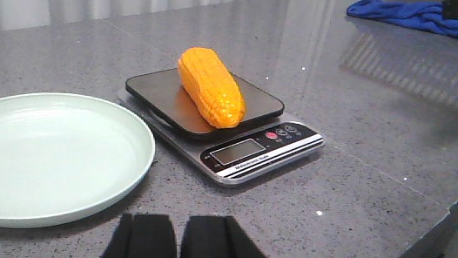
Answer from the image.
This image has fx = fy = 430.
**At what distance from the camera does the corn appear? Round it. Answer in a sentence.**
As far as I can tell, the corn is 42 cm from the camera.

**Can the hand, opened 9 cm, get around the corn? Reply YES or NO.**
YES

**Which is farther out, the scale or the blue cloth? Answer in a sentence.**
In this photo, of the scale and the blue cloth, the more distant one is the blue cloth.

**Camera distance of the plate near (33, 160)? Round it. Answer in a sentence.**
Measured from the camera, the plate near (33, 160) is 39 cm away.

